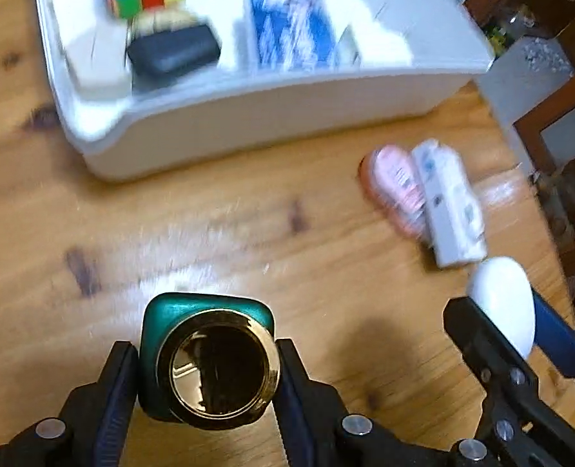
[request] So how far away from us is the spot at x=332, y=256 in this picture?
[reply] 26.8 cm
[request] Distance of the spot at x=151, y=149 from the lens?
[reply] 20.2 cm
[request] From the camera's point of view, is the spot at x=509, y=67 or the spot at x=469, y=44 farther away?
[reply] the spot at x=509, y=67
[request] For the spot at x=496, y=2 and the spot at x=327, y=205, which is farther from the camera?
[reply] the spot at x=496, y=2
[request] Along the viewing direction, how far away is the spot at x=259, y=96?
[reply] 19.1 cm
